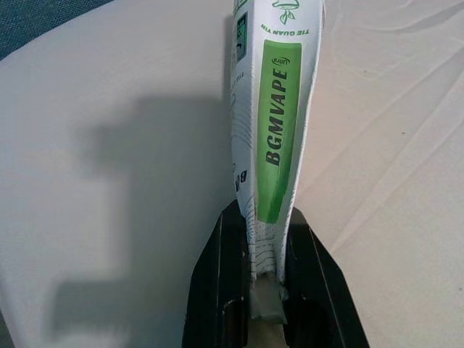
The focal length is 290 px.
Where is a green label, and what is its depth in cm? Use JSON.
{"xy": [280, 70], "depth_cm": 11.4}
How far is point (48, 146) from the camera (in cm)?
12.5
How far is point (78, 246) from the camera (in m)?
0.104
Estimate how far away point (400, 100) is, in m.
0.142
